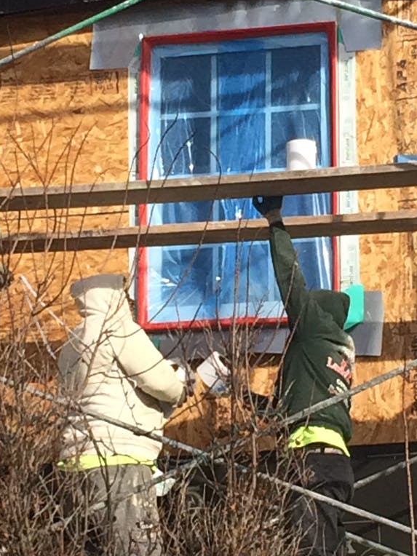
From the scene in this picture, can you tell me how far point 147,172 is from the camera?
9.53 metres

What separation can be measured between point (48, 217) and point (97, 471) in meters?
1.29

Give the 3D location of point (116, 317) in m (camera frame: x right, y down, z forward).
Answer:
(-0.45, 0.19, 7.76)

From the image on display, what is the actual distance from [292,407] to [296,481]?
0.47 m

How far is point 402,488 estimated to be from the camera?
854 centimetres

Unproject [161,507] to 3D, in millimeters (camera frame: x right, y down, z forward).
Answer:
(-222, 1092, 7504)

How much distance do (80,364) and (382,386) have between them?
197cm

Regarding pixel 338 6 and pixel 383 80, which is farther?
pixel 383 80

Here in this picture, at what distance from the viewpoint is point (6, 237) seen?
27.2 ft

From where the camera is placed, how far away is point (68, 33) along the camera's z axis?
8.02 metres

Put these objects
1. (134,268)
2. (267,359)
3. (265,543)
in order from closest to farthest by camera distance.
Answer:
(265,543) < (134,268) < (267,359)

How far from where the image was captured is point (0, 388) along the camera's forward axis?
651 cm

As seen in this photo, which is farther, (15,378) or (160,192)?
(160,192)

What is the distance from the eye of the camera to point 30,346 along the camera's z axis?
905cm

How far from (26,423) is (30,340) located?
2736 millimetres

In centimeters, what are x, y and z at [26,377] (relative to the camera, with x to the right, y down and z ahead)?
(-76, 42, 664)

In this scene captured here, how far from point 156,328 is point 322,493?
200 cm

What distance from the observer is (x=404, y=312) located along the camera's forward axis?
8953 millimetres

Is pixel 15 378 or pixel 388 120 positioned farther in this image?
pixel 388 120

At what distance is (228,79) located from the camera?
9.78 m

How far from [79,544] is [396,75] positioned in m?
4.11

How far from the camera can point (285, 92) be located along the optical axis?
9.68 metres

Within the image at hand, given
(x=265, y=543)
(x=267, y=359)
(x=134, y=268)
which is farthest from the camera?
(x=267, y=359)
